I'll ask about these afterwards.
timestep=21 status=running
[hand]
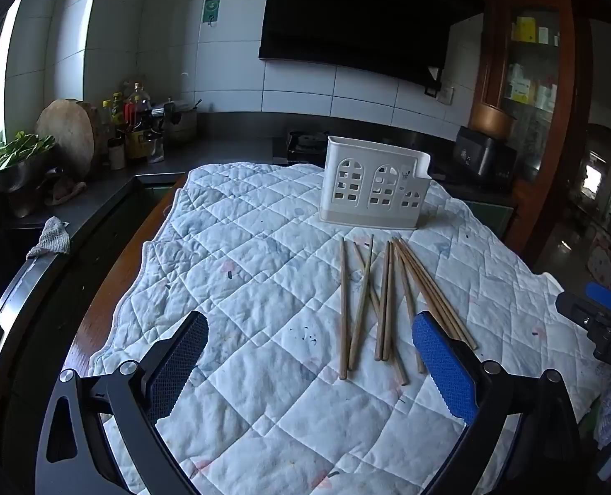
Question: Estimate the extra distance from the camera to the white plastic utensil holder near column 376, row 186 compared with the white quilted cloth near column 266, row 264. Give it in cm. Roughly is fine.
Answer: 7cm

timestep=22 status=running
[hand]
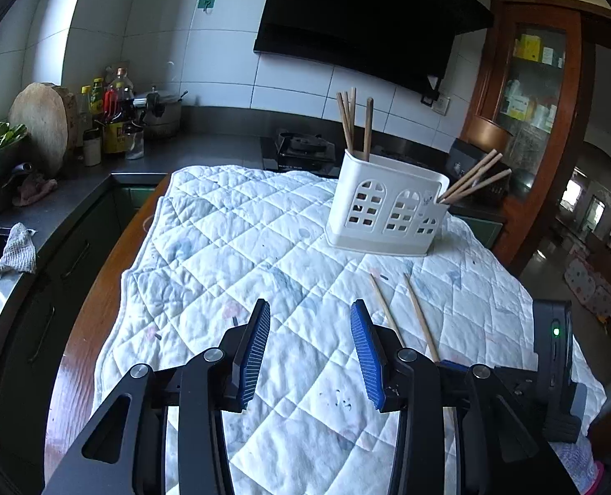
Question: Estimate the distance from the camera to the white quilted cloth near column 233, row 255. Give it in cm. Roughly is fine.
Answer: 34cm

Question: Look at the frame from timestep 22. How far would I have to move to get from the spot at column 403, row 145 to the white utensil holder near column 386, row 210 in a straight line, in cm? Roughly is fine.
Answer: 103cm

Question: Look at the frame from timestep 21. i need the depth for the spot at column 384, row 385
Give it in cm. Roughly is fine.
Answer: 21cm

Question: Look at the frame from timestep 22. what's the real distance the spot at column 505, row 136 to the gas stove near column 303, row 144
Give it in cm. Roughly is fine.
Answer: 90cm

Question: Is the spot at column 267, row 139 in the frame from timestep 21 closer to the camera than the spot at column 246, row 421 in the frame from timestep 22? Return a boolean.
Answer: False

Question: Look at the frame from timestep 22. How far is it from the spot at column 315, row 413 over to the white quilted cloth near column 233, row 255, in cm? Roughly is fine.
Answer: 22cm

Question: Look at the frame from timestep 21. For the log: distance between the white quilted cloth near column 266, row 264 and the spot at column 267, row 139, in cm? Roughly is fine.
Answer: 88cm

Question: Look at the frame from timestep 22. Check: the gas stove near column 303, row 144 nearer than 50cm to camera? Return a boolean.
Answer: False

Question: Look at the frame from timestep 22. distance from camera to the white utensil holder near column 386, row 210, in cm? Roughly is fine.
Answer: 36cm

